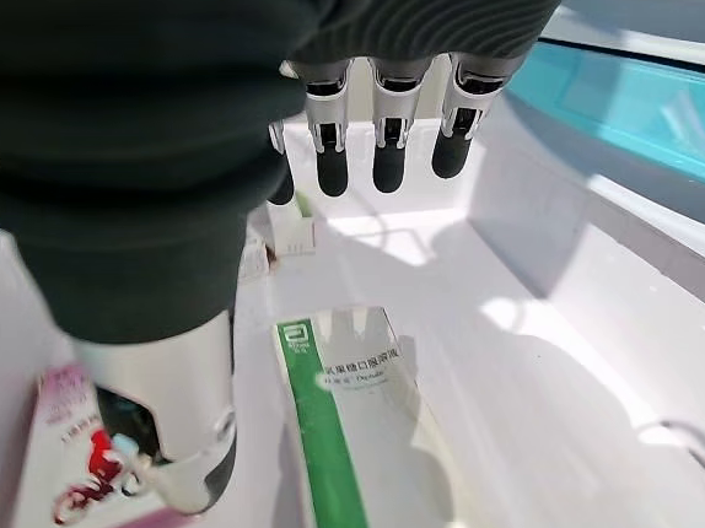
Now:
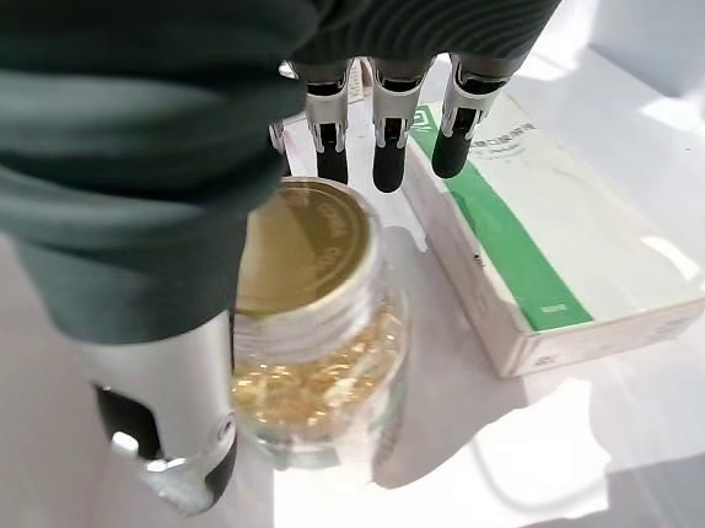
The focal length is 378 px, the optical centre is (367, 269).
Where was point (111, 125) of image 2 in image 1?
on the gripper
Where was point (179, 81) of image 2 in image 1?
on the gripper
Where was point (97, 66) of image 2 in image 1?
on the gripper
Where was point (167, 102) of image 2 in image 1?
on the gripper
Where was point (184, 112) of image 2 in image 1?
on the gripper
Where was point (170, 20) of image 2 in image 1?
on the gripper
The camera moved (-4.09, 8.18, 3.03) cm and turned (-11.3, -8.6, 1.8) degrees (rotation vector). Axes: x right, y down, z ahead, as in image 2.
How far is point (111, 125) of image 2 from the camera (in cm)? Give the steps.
Same point in image 1: it moves with the camera, so can't triangulate
Estimated depth ≈ 4.2 cm
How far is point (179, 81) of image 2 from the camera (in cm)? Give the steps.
Same point in image 1: it moves with the camera, so can't triangulate
Estimated depth ≈ 4.4 cm
